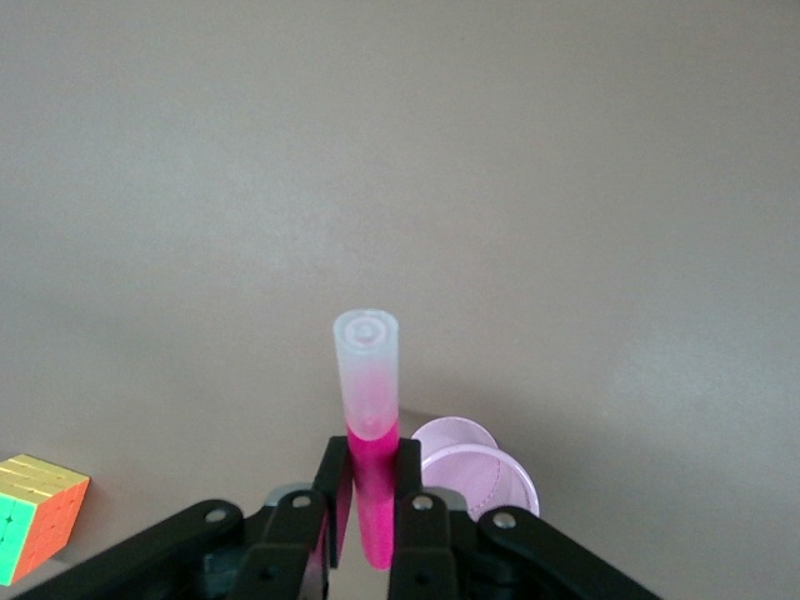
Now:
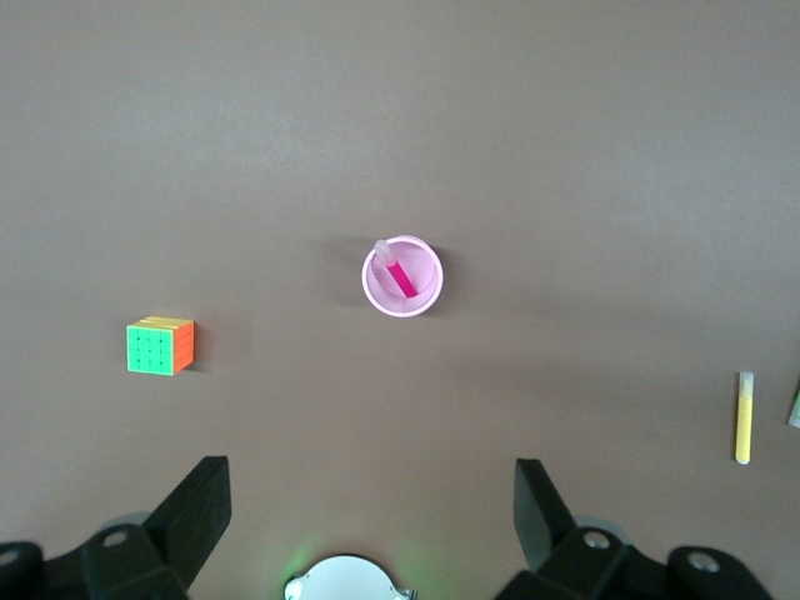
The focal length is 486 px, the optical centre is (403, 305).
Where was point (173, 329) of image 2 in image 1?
[41, 499]
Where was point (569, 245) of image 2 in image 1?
[702, 487]
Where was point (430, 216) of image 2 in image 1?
[506, 399]
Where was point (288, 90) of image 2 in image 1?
[340, 170]
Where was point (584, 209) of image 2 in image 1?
[732, 438]
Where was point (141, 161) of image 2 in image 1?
[88, 215]
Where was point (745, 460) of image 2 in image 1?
out of view
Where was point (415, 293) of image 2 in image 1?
hidden
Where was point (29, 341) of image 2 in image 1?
out of view
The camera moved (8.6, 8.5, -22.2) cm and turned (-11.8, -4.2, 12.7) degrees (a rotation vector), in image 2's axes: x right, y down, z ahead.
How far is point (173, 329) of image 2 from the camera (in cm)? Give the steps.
Same point in image 1: (41, 499)
Lens distortion: small
Corrected for the turn = (41, 499) rotated by (11.8, 4.2, -12.7) degrees = (150, 446)
Shift in y = 446 - 329 = 117 px
Pixels from centre = 446 - 305 = 141 px
Depth = (focal length · move down - pixels from centre · move ahead) / shift = (486 · 8.5 - 141 · (-22.2)) / 117 = (4131 - (-3130.2)) / 117 = 7261.2 / 117 = 62.1 cm
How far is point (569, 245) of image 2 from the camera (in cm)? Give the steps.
Same point in image 1: (702, 487)
Lens distortion: small
Corrected for the turn = (702, 487) rotated by (11.8, 4.2, -12.7) degrees = (762, 313)
Shift in x = 762 - 569 = 193 px
Pixels from centre = 762 - 403 = 359 px
Depth = (focal length · move right - pixels from centre · move ahead) / shift = (486 · 8.6 - 359 · (-22.2)) / 193 = (4179.6 - (-7969.8)) / 193 = 12149.4 / 193 = 63.0 cm
